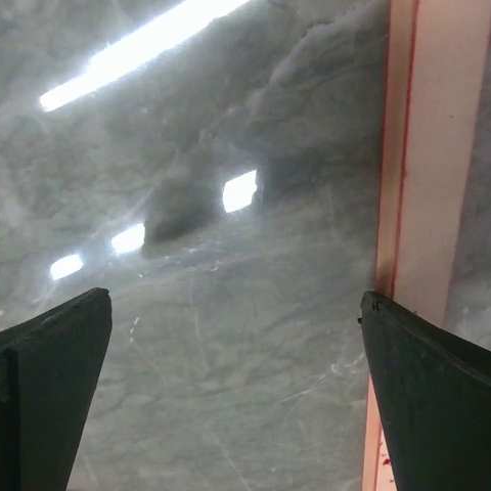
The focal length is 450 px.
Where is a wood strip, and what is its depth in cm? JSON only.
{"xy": [437, 28], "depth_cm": 11.4}
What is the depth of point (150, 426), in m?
0.225
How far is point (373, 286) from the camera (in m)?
0.158
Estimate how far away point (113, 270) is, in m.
0.176
